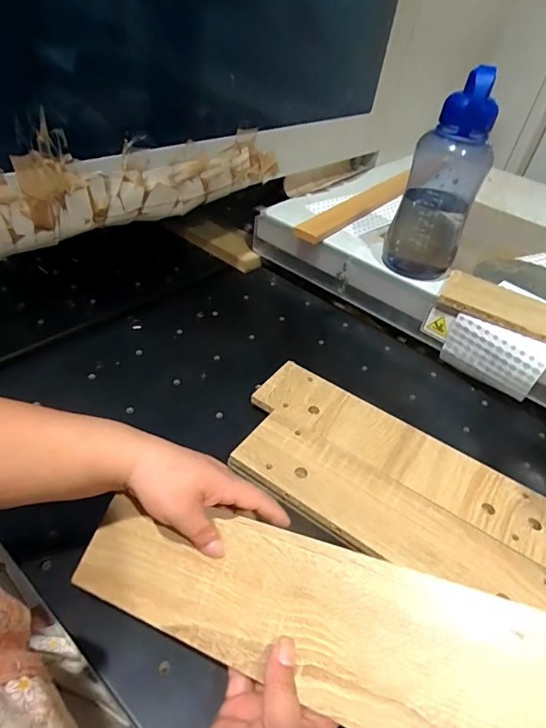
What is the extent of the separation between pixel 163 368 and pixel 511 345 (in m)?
0.465

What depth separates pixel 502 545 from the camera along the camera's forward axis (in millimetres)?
450

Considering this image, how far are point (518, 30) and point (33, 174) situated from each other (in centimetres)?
140.2

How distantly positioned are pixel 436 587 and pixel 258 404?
307 mm

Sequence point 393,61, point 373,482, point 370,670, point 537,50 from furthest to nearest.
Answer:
point 537,50, point 393,61, point 373,482, point 370,670

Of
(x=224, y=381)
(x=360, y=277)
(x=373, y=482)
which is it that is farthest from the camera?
(x=360, y=277)

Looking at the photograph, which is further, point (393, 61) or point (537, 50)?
point (537, 50)

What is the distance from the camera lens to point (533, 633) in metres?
0.278

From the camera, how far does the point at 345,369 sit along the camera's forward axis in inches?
25.83

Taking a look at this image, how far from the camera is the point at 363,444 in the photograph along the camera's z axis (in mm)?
522

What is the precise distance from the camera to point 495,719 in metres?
0.262

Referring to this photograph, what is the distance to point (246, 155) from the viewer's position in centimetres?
66.4

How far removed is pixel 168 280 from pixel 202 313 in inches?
4.68

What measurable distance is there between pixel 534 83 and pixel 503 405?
4.451ft

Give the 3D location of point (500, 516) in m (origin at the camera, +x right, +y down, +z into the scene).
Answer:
(0.244, 0.164, 0.475)

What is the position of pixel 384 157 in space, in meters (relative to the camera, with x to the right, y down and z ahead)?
(0.247, -0.458, 0.978)

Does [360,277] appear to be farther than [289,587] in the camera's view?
Yes

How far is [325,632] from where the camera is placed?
30.9 centimetres

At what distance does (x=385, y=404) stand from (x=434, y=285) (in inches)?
7.80

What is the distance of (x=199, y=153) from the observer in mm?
612

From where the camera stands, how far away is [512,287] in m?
0.672

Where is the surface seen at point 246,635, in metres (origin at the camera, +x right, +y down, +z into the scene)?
(-0.019, 0.198, 0.322)
